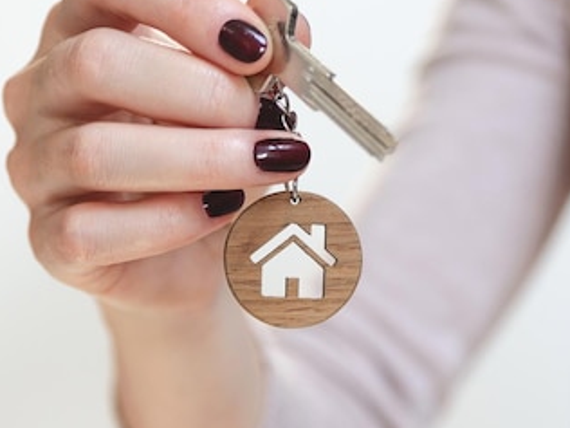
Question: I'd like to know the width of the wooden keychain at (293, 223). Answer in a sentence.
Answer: I'd say 4.3 centimetres.

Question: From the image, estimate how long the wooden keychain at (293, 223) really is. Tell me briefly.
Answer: Roughly 9.2 centimetres.

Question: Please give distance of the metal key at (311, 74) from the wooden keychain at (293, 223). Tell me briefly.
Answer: 5.0 centimetres or so.

